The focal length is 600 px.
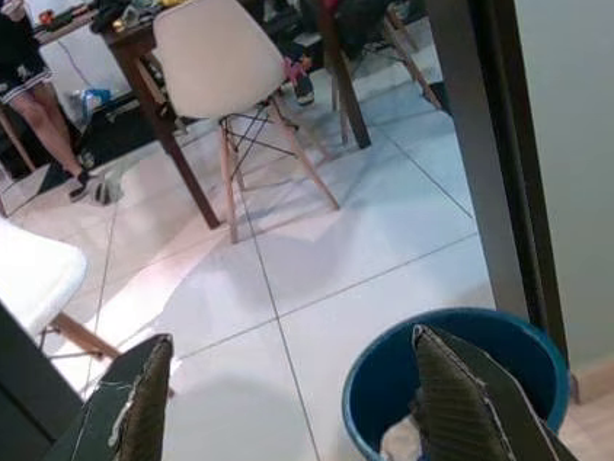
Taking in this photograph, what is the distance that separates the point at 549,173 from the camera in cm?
74.7

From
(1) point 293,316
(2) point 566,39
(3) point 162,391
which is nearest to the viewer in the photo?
(3) point 162,391

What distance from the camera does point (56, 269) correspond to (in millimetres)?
1110

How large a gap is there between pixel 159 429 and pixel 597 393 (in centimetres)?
96.2

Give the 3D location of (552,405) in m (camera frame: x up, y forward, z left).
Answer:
(-0.208, 0.728, -0.289)

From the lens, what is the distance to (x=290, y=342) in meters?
1.332

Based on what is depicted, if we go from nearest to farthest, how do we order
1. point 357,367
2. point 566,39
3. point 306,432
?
point 566,39, point 357,367, point 306,432

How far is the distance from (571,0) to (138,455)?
2.316 feet

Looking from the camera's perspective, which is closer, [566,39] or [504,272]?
[566,39]

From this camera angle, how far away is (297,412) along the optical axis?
1.159m

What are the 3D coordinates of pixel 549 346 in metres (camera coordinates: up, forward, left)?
(-0.147, 0.775, -0.303)

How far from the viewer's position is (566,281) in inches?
32.50

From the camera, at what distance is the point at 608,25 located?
0.679 metres

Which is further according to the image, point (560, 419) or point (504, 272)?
point (504, 272)

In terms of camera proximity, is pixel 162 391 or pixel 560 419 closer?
pixel 162 391

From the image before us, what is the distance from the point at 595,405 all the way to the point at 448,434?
0.937 metres

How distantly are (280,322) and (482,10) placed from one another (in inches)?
34.71

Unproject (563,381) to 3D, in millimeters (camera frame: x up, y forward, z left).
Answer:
(-177, 718, -298)

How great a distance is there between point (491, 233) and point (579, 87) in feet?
0.995

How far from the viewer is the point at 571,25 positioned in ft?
2.205

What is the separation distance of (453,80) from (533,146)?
0.174 metres

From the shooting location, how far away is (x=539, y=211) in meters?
0.792

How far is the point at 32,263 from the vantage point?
113.5cm
